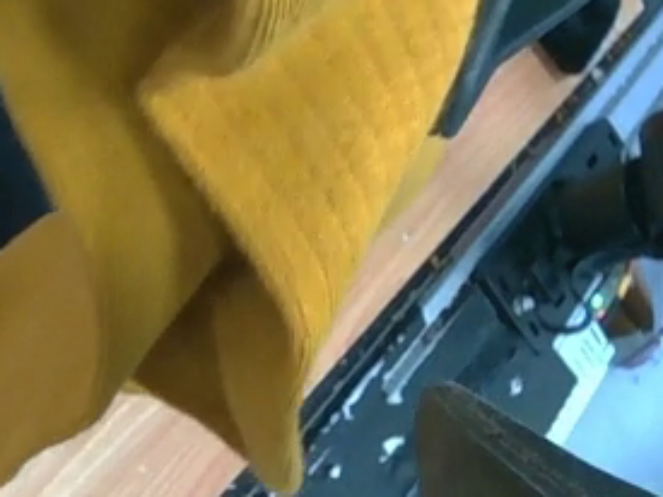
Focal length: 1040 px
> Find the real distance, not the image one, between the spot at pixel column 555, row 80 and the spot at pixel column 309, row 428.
A string stretched from the spot at pixel column 555, row 80 to the spot at pixel column 309, row 428 would measure 35.2 centimetres.
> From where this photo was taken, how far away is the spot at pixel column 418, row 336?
The depth of the spot at pixel column 418, row 336 is 62.2 centimetres.
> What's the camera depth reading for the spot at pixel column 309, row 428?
The spot at pixel column 309, row 428 lies at roughly 55.3 centimetres from the camera.
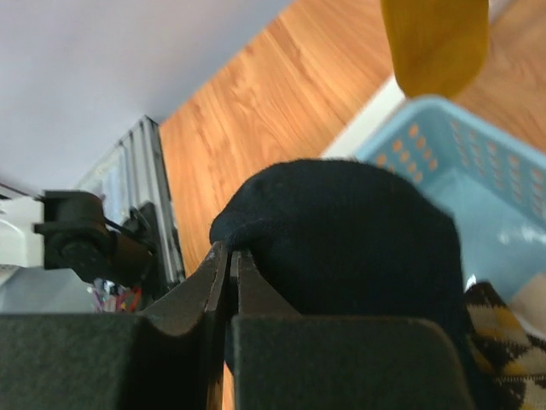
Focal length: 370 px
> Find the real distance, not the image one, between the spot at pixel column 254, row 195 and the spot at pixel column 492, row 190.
A string stretched from the spot at pixel column 254, row 195 to the spot at pixel column 492, row 190 would measure 20.9 centimetres.
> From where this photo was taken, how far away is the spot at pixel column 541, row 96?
The depth of the spot at pixel column 541, row 96 is 29.5 centimetres.
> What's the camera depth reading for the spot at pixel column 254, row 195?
The spot at pixel column 254, row 195 lies at roughly 15.6 centimetres from the camera.
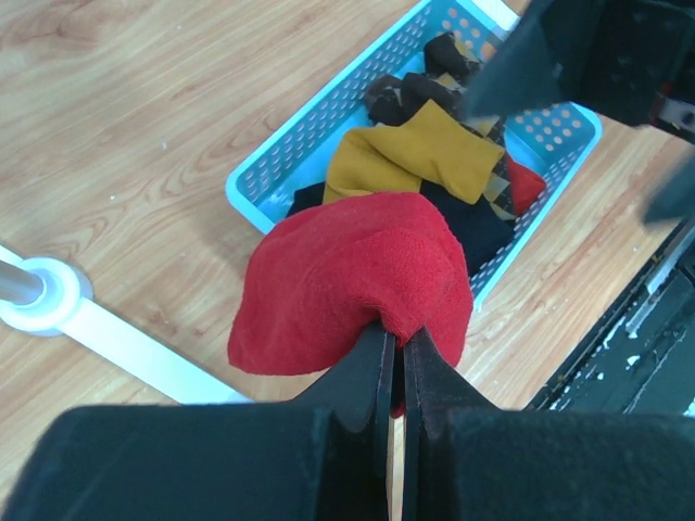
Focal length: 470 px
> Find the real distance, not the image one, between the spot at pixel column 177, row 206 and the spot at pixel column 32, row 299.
A string stretched from the spot at pixel column 177, row 206 to the spot at pixel column 32, row 299 would measure 13.1 centimetres.
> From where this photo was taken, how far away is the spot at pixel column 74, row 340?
The depth of the spot at pixel column 74, row 340 is 39.9 centimetres.
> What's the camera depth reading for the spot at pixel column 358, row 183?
The spot at pixel column 358, row 183 lies at roughly 38.9 centimetres from the camera.
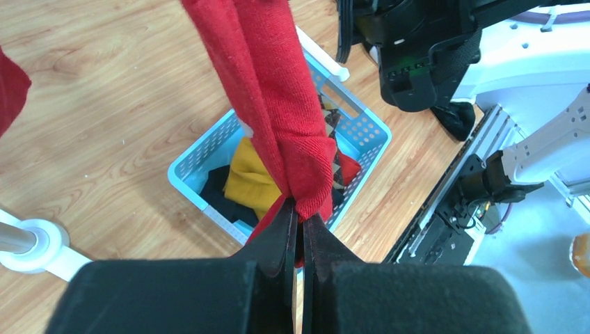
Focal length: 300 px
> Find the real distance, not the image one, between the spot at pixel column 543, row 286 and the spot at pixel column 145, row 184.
A string stretched from the spot at pixel column 543, row 286 to the spot at pixel column 145, row 184 would measure 79.7 centimetres.
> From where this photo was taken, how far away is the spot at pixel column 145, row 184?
The depth of the spot at pixel column 145, row 184 is 41.4 centimetres.
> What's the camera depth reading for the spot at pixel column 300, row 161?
The spot at pixel column 300, row 161 lies at roughly 11.7 centimetres from the camera.
